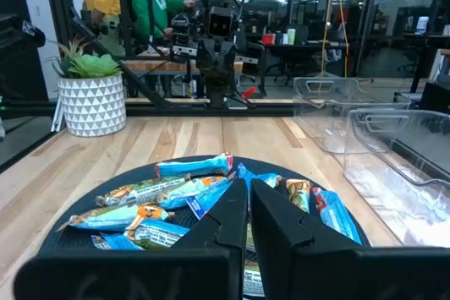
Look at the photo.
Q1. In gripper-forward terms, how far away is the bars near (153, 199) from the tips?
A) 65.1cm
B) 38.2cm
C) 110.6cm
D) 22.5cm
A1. D)

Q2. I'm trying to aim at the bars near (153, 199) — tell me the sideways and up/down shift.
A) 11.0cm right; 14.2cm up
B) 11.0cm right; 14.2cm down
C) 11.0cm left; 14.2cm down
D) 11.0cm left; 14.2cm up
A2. C)

